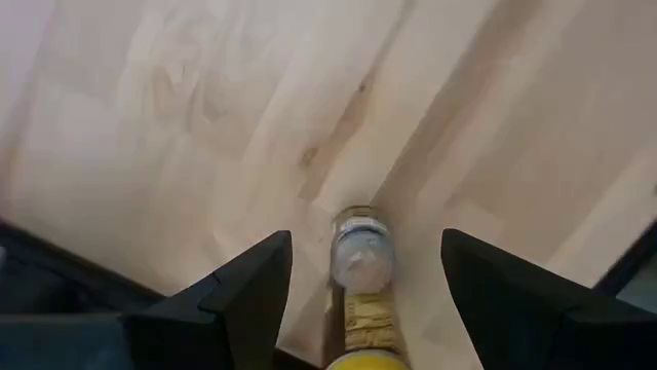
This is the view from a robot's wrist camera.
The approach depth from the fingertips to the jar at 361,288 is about 7 centimetres.
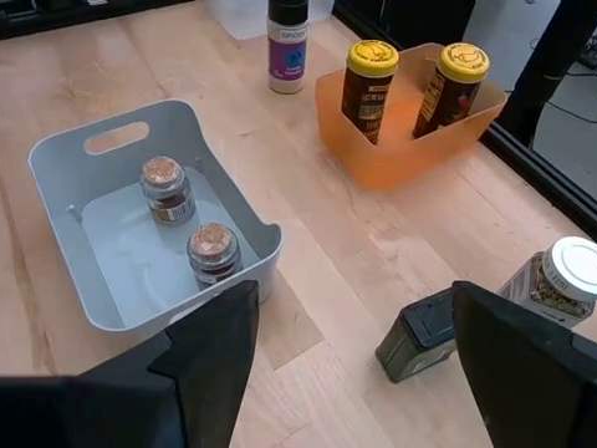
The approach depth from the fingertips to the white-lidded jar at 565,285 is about 13 centimetres.
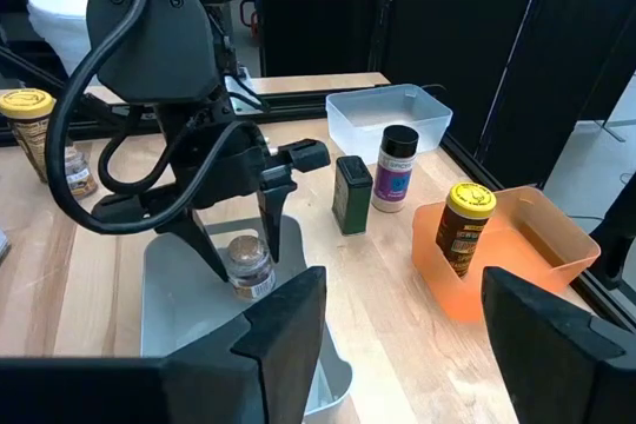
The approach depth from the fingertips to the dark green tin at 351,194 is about 32 centimetres.
